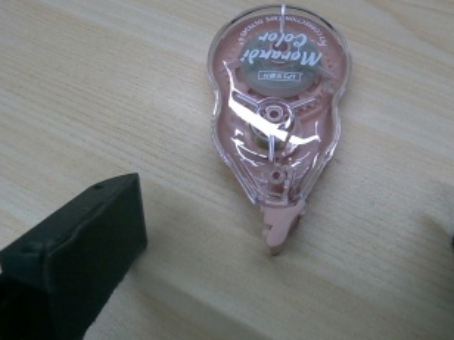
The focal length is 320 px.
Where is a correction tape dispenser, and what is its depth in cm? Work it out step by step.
Position in the image: (279, 55)
Edge pixels: (213, 119), (338, 138)
Size in pixels = √((338 - 213)² + (138 - 119)²) = 126 px
True size ≈ 4.2 cm
Depth = focal length × true size / size in pixels = 320 × 4.2 / 126 = 10.7 cm
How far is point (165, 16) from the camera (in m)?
0.14
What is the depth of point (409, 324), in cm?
8.9
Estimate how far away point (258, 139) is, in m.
0.10
